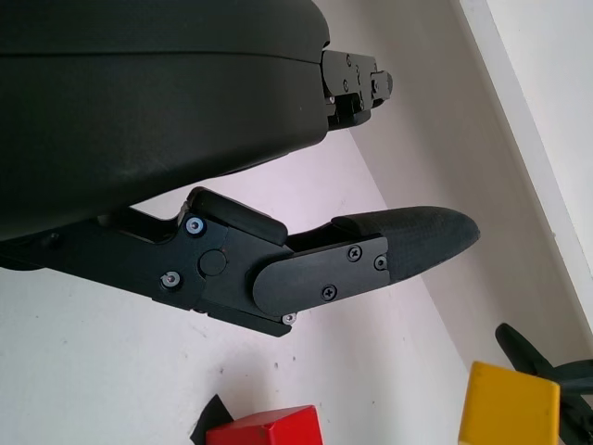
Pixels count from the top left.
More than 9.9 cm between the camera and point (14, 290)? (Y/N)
Y.
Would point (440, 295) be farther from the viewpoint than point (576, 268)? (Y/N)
Y.
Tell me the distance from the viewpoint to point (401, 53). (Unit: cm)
46.6 cm.
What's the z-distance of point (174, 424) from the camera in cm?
18.4 cm.
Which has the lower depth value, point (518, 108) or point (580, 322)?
Point (518, 108).
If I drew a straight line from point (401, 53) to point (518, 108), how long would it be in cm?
15.6 cm.
